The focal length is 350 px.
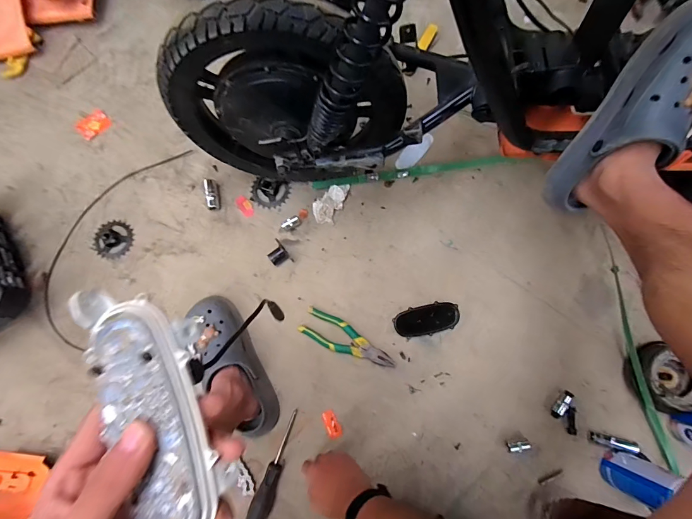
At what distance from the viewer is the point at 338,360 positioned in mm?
693

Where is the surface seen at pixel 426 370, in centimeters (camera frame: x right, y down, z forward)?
(15.8, 21.9, 69.4)

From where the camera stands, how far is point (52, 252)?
76.5cm

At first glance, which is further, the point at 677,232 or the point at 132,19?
the point at 132,19

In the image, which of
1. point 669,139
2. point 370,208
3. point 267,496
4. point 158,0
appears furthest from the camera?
point 158,0

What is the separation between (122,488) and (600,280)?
0.860m

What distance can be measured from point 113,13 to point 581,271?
1295 millimetres

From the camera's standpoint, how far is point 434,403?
68.0 centimetres

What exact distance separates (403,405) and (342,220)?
15.37 inches

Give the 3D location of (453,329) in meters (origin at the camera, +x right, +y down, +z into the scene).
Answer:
(0.215, 0.139, 0.705)

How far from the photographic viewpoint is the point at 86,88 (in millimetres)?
857

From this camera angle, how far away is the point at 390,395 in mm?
681

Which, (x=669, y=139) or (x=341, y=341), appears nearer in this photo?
(x=669, y=139)

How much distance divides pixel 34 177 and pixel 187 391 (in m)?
0.897

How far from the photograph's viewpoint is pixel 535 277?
736 mm

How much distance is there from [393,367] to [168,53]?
628 millimetres

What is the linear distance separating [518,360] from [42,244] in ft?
3.382

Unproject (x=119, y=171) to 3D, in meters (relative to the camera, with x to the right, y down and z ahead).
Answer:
(-0.516, -0.200, 0.803)

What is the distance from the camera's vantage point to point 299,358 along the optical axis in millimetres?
701

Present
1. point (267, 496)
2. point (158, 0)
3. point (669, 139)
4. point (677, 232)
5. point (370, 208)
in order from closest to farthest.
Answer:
point (677, 232) → point (669, 139) → point (267, 496) → point (370, 208) → point (158, 0)

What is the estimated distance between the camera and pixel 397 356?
2.296 feet

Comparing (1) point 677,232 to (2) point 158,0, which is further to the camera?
(2) point 158,0

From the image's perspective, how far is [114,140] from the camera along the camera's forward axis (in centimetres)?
82.1
